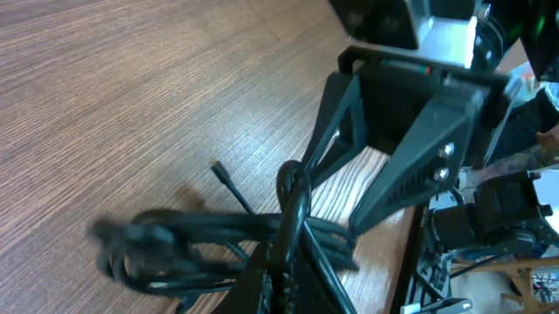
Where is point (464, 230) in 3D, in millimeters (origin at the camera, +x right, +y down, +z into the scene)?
(256, 101, 389)

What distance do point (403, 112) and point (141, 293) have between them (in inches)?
9.35

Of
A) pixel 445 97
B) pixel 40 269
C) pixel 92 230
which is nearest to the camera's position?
pixel 445 97

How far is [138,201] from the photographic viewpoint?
0.822ft

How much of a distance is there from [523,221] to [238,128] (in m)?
0.347

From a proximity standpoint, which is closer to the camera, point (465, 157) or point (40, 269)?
point (465, 157)

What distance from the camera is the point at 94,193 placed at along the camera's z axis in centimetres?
23.5

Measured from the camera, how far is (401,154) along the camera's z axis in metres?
0.140

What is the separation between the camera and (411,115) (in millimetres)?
165

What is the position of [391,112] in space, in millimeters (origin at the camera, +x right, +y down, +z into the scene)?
(69, -28, 175)

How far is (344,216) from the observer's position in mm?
380

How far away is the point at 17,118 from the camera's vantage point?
0.738ft

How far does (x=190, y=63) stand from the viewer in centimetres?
33.7

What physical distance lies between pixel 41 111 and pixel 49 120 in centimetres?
1.0

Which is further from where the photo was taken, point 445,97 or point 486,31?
point 486,31

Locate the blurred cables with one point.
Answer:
(182, 235)

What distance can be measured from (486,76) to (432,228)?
0.340 meters

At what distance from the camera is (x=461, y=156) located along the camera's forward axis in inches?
5.98
